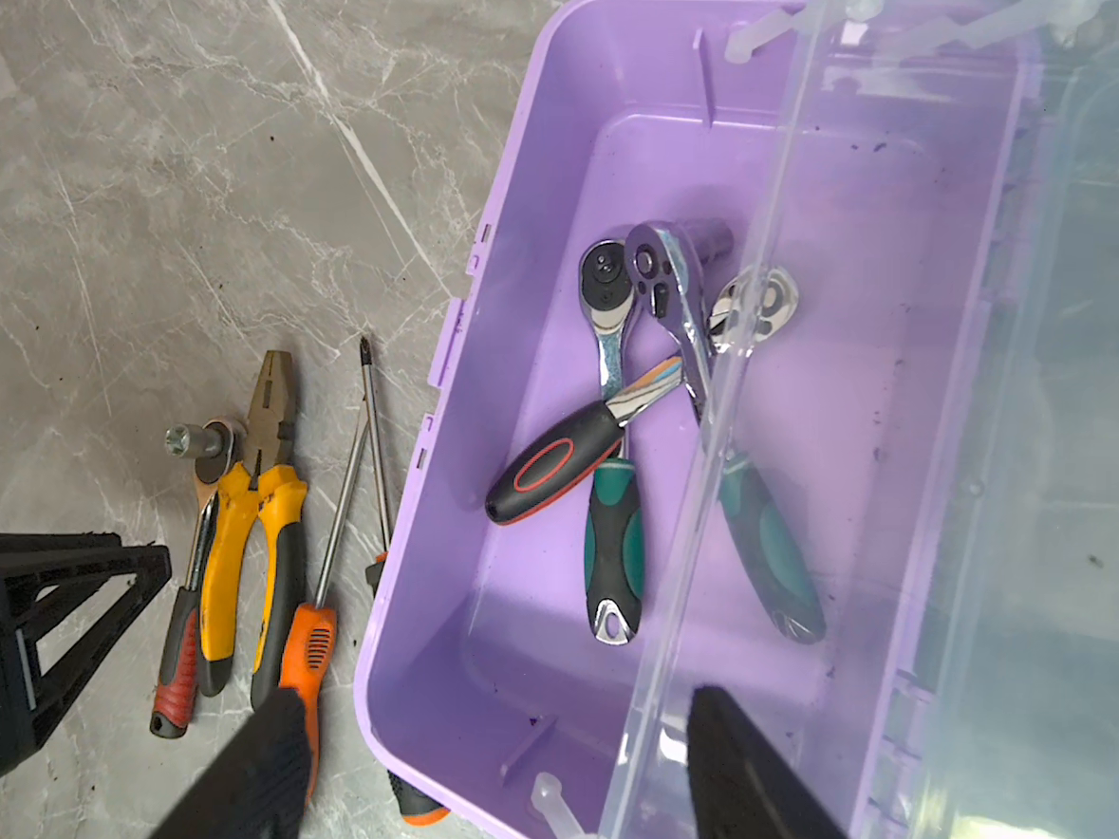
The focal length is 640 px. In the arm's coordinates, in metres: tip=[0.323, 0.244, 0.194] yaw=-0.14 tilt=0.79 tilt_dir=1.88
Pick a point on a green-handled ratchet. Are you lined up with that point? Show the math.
Green-handled ratchet: at (612, 531)
Spot straight below the gripper: (669, 588)
Gap right in the picture ~ -0.017 m
Gap up in the picture ~ 0.021 m
Picture right, in the arm's axes = (cos(yaw), sin(yaw)) = (cos(-0.14), sin(-0.14)) = (0.990, -0.140)
Picture up, in the arm's axes = (-sin(yaw), cos(yaw)) = (0.140, 0.990)
Move = gap right * picture right + gap up * picture up = -0.017 * (0.990, -0.140) + 0.021 * (0.140, 0.990) = (-0.014, 0.023) m
Goal = tip + move = (0.323, 0.244) + (-0.014, 0.023) = (0.309, 0.267) m
Distance to move = sqrt((-0.014)**2 + 0.023**2) = 0.027 m
Lined up (within 0.02 m)? 0.027 >= 0.02, so no
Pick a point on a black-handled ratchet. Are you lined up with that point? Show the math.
Black-handled ratchet: at (552, 463)
Spot straight below the gripper: (669, 588)
Gap right in the picture ~ -0.039 m
Gap up in the picture ~ 0.045 m
Picture right, in the arm's axes = (cos(yaw), sin(yaw)) = (cos(-0.14), sin(-0.14)) = (0.990, -0.140)
Picture up, in the arm's axes = (-sin(yaw), cos(yaw)) = (0.140, 0.990)
Move = gap right * picture right + gap up * picture up = -0.039 * (0.990, -0.140) + 0.045 * (0.140, 0.990) = (-0.032, 0.050) m
Goal = tip + move = (0.323, 0.244) + (-0.032, 0.050) = (0.291, 0.294) m
Distance to move = sqrt((-0.032)**2 + 0.050**2) = 0.059 m
Lined up (within 0.02 m)? 0.059 >= 0.02, so no
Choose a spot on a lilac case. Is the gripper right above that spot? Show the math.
Lilac case: at (641, 178)
Spot straight below the gripper: (669, 588)
Gap right in the picture ~ -0.001 m
Gap up in the picture ~ 0.165 m
Picture right, in the arm's axes = (cos(yaw), sin(yaw)) = (cos(-0.14), sin(-0.14)) = (0.990, -0.140)
Picture up, in the arm's axes = (-sin(yaw), cos(yaw)) = (0.140, 0.990)
Move = gap right * picture right + gap up * picture up = -0.001 * (0.990, -0.140) + 0.165 * (0.140, 0.990) = (0.022, 0.163) m
Goal = tip + move = (0.323, 0.244) + (0.022, 0.163) = (0.345, 0.407) m
Distance to move = sqrt(0.022**2 + 0.163**2) = 0.164 m
Lined up (within 0.02 m)? 0.164 >= 0.02, so no
